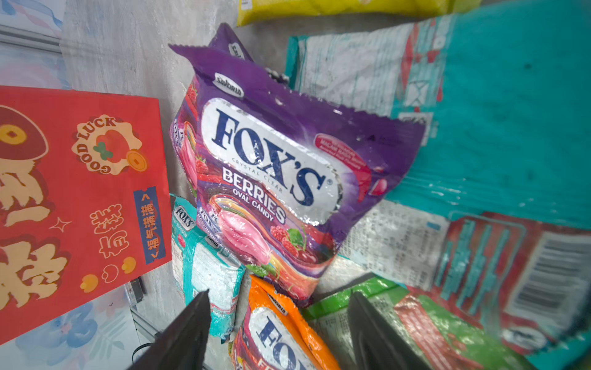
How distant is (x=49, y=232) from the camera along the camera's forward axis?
18.8cm

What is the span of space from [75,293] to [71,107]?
0.17 m

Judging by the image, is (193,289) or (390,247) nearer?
(390,247)

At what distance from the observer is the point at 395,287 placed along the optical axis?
0.13 metres

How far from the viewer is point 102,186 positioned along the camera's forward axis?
21.3cm

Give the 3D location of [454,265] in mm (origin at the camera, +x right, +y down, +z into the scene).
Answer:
(74, 32, 87)

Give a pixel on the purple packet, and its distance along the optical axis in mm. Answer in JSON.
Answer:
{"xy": [271, 166], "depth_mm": 116}

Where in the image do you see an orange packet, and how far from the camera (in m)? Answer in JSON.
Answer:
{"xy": [281, 327], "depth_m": 0.169}

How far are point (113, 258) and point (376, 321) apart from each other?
0.887 ft

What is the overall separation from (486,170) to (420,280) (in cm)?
5.5

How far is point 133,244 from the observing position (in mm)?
243

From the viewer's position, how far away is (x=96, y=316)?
1.888 ft

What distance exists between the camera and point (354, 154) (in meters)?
0.09

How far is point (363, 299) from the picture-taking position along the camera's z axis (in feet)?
0.29

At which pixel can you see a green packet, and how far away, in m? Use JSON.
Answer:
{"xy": [448, 333], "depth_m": 0.114}

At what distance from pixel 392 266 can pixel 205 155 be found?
0.13 meters

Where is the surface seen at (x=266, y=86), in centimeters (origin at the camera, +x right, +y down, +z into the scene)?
(-0.7, -4.7, 10.5)

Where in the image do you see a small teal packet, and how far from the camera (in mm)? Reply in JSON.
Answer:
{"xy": [205, 272], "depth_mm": 225}

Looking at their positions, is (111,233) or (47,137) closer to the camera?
(47,137)

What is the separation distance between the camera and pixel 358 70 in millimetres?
100

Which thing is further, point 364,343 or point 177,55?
point 177,55
